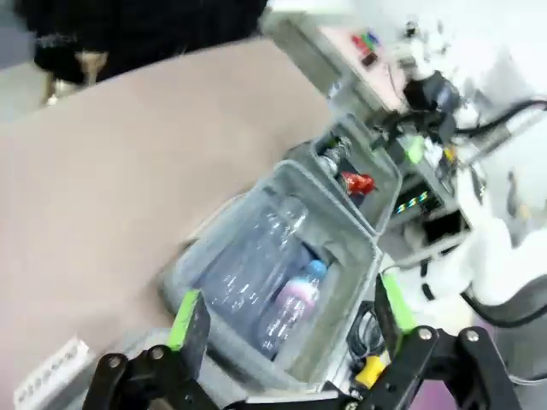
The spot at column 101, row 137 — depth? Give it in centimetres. 40.4 centimetres
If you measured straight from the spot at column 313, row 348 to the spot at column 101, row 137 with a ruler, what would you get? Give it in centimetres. 43.6 centimetres
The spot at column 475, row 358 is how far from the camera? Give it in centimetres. 7.5 centimetres
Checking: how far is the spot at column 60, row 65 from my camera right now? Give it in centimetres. 85.0 centimetres
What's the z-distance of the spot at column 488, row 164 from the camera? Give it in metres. 2.370 metres
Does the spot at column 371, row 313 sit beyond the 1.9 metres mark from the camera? no
